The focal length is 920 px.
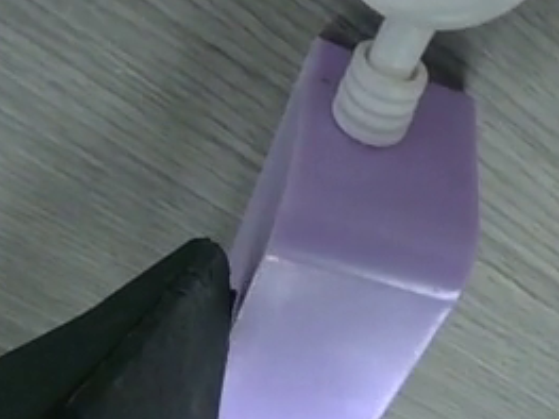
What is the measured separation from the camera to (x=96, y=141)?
0.636ft

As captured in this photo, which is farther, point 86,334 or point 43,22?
point 43,22

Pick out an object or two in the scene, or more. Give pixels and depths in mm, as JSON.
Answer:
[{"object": "purple power strip", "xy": [349, 271], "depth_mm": 132}]

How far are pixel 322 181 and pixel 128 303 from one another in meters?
0.034

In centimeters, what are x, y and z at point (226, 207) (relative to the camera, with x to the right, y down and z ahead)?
(-1.0, -0.1, 20.1)

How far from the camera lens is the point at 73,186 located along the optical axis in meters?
0.204

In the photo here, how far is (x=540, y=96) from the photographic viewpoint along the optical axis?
0.167 meters

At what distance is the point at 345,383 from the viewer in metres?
0.152

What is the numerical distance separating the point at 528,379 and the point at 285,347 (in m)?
0.102

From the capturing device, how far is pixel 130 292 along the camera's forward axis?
12.5cm

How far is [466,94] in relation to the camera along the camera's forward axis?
157 mm

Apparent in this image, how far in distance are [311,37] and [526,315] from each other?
0.288 ft

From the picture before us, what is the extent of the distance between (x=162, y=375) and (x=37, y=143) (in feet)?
0.318

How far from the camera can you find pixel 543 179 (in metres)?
0.181

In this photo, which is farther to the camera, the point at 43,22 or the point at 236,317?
the point at 43,22

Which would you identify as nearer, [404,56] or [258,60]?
[404,56]

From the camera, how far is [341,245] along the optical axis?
0.132m

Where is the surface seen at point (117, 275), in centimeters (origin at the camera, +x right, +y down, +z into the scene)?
(-3.6, 1.5, 22.2)
